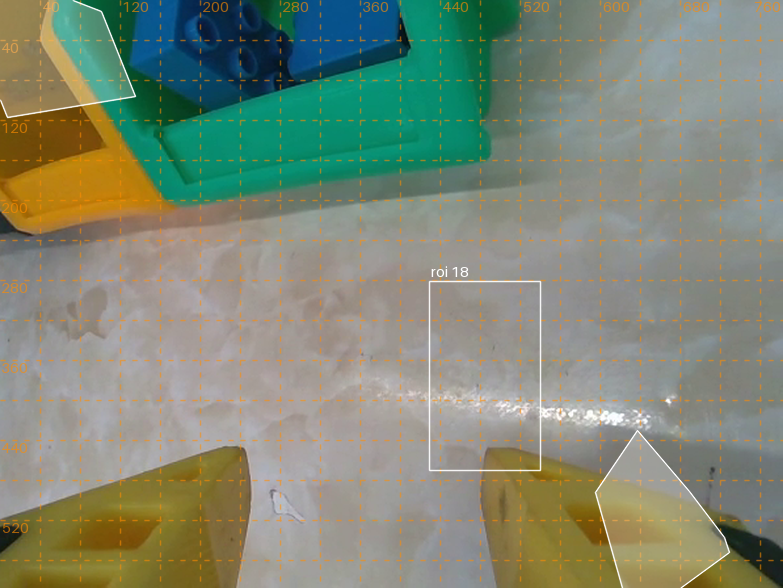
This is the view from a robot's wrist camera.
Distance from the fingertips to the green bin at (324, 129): four inches.
